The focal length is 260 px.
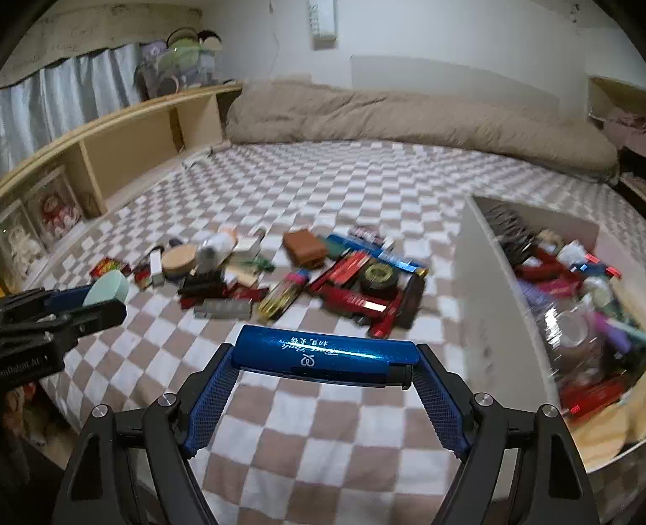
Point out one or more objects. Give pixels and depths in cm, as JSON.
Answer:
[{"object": "white box", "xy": [482, 284], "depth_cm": 20.2}]

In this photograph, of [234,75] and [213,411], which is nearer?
[213,411]

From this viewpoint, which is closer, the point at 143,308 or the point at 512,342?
the point at 512,342

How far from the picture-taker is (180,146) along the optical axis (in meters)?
1.08

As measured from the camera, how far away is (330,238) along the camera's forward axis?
1.323ft

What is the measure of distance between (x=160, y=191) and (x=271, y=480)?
2.657 feet

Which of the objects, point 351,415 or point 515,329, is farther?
point 351,415

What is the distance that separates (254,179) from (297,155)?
0.804ft

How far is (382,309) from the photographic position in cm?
26.6

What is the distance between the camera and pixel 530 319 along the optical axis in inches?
4.59

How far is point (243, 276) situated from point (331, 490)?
278 millimetres

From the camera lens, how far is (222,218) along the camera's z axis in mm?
518

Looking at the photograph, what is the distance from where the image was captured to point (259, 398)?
0.672ft

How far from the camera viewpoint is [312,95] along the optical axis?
950mm

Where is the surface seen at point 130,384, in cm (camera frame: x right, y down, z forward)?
(-21.3, 12.9, 20.1)

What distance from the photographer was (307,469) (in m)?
0.15

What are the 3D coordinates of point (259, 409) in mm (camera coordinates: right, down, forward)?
(-56, 128, 195)
